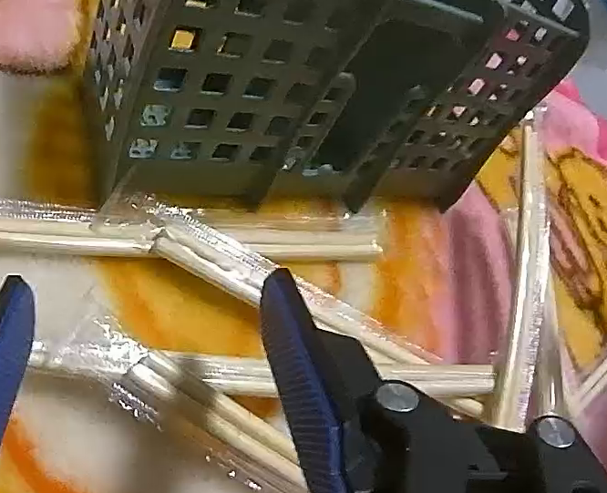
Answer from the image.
depth from camera for point [389, 51]
186 millimetres.
Locate the dark green perforated utensil holder and estimate the distance from the camera (mm).
[308, 15], 146 millimetres
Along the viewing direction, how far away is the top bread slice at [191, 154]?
I can't answer that: there isn't a top bread slice in the photo.
